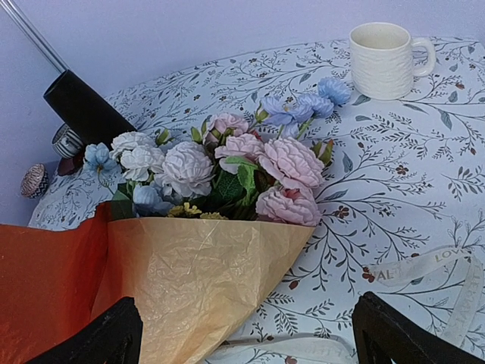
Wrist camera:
How far to the left or right of where the gripper is pointing is the cream lettered ribbon at (398, 273)?
[1] right by 15 cm
[2] left by 15 cm
Answer: [1] right by 15 cm
is the blue bloom at (334, 89) on the gripper's right side
[1] Yes
[2] No
Answer: [1] Yes
Could you work out how far sideways the hand must move to line up with the white mug?
[1] right by 19 cm
[2] left by 19 cm
Answer: [1] right by 19 cm
